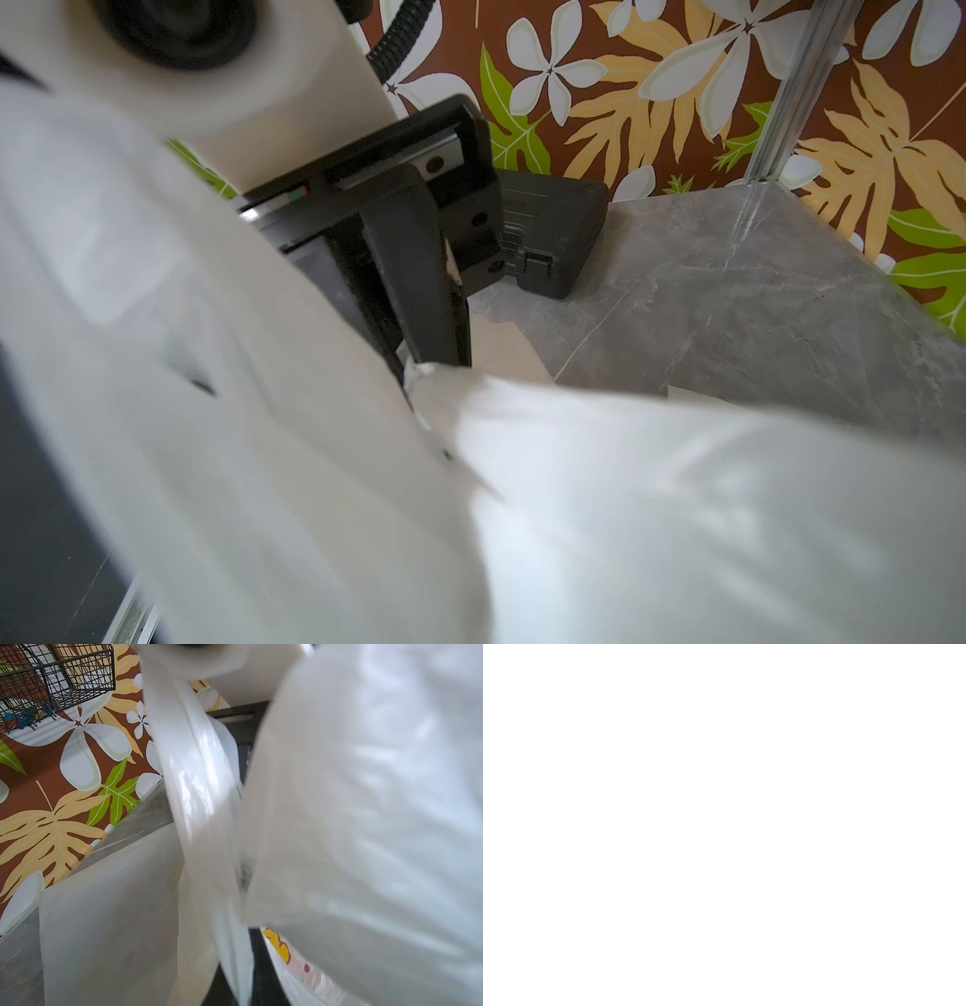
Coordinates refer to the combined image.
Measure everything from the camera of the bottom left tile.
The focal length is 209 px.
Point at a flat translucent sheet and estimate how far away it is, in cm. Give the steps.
Pixel: (108, 907)
Endpoints: (39, 914), (177, 914)
Size in the image = 177 - 39 = 138 px
Actual size: about 24.1 cm
Depth = focal length * actual size / size in the image = 209 * 24.1 / 138 = 36.5 cm
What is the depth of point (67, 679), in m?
0.41
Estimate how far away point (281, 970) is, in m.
0.18
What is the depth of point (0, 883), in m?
0.38
